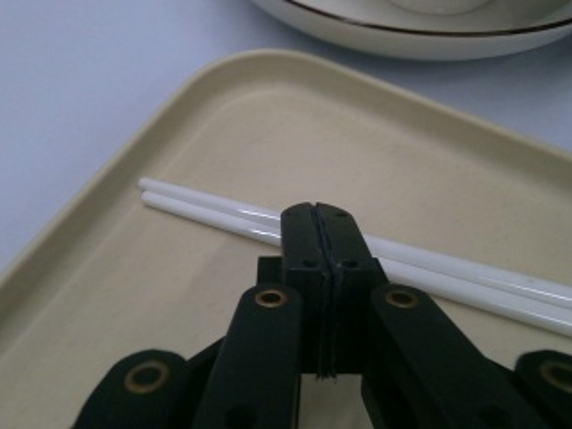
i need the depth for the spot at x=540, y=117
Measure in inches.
5.6
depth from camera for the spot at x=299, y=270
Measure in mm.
69
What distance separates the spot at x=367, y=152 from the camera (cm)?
13.0
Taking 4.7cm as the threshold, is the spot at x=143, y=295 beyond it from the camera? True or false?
true
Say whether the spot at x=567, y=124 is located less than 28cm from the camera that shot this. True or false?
true
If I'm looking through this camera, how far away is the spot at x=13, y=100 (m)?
0.144
